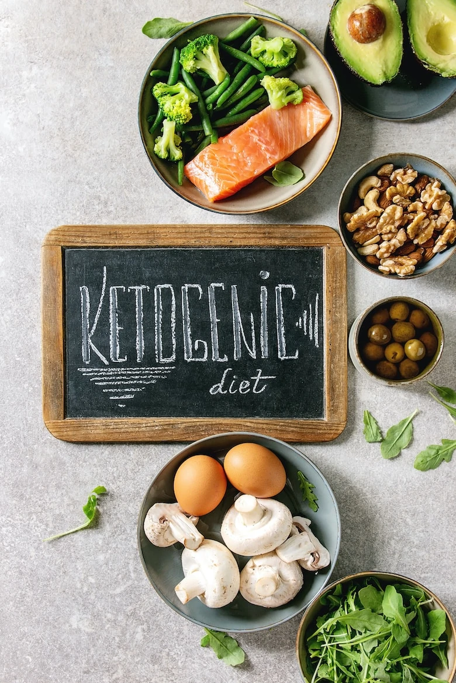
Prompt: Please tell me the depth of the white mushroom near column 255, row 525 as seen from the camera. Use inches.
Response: I'd estimate 26.5 in.

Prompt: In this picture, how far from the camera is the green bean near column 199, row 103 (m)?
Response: 0.698 m or so.

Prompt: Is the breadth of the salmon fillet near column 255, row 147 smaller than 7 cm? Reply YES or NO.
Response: YES

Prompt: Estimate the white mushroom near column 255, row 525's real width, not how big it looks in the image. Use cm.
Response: Somewhere near 6.5 cm.

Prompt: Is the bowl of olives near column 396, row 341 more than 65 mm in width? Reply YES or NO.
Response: YES

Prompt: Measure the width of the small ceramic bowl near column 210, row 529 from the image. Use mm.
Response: Close to 192 mm.

